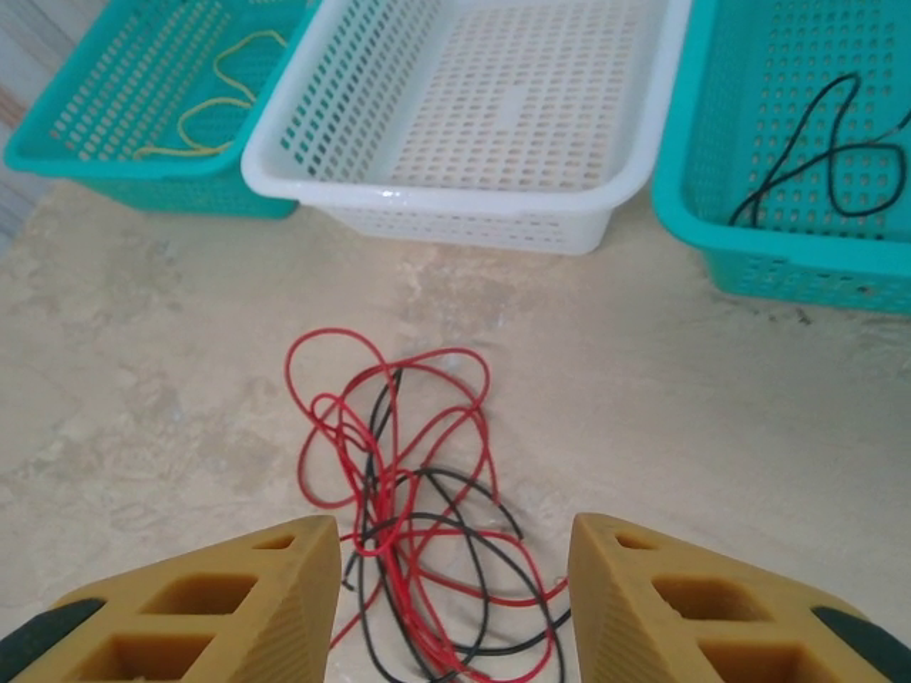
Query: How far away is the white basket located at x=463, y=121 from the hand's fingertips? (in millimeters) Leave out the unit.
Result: 434
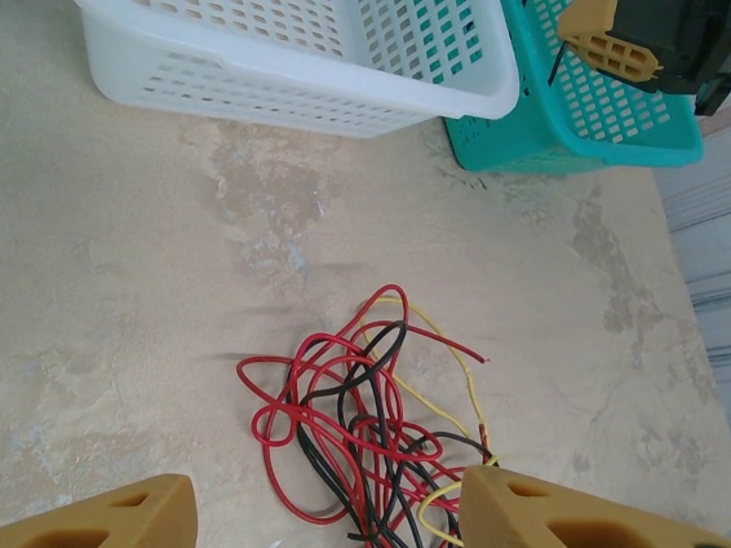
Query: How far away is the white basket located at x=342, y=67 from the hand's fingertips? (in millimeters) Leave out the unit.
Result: 195
